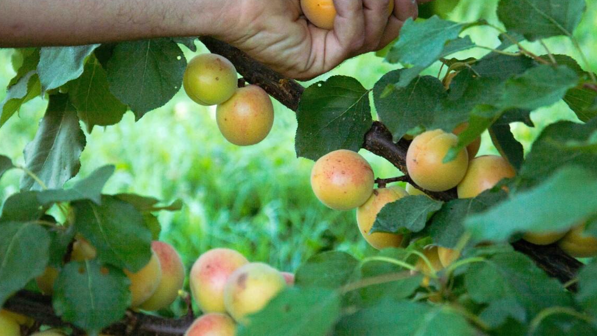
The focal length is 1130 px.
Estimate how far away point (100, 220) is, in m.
0.741
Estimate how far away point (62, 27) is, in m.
0.943
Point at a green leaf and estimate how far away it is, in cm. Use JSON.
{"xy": [550, 206], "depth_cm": 58.3}
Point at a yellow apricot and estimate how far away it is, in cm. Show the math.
Position in the image: (166, 277)
Endpoints: (158, 309), (171, 246)
Size in the image = √((171 - 158)² + (309 - 246)²) = 64 px
Physical size ≈ 4.7 cm
Depth = focal length · physical size / size in the image = 1130 · 4.7 / 64 = 83.0 cm
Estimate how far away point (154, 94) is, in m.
1.021
